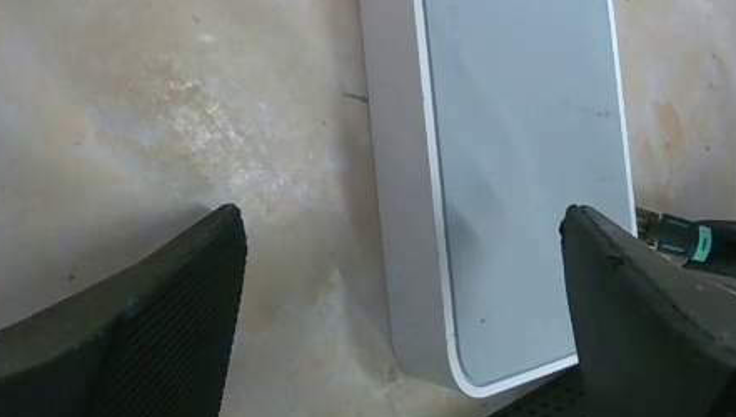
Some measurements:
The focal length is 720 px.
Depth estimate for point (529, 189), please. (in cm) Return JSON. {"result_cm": 17.4}
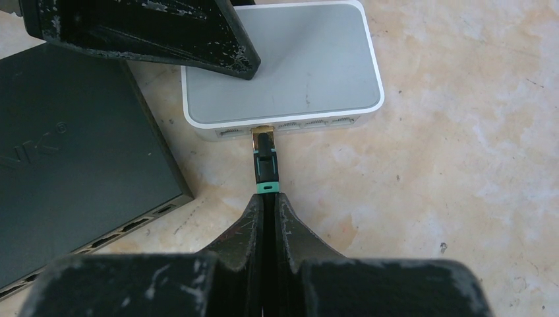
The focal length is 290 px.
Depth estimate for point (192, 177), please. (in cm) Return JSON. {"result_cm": 15.4}
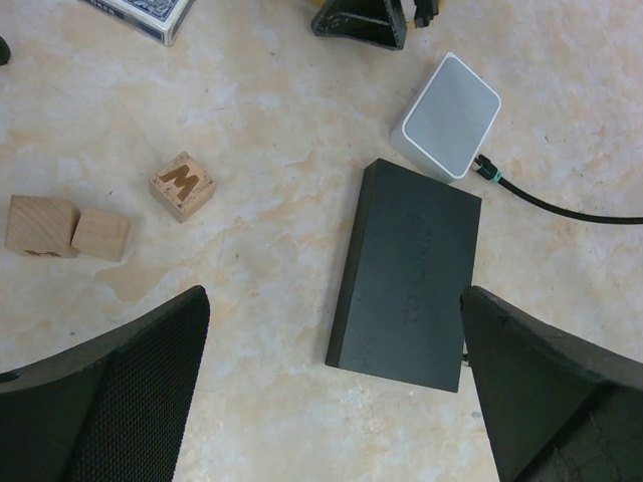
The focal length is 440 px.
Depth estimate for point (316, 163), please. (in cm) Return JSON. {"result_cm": 34.1}
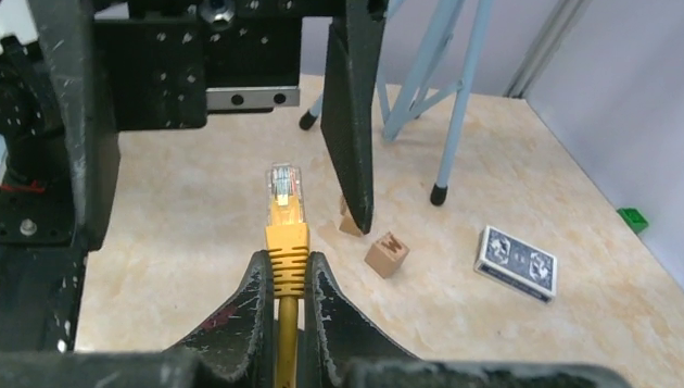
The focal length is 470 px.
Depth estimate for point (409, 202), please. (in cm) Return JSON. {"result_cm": 59.5}
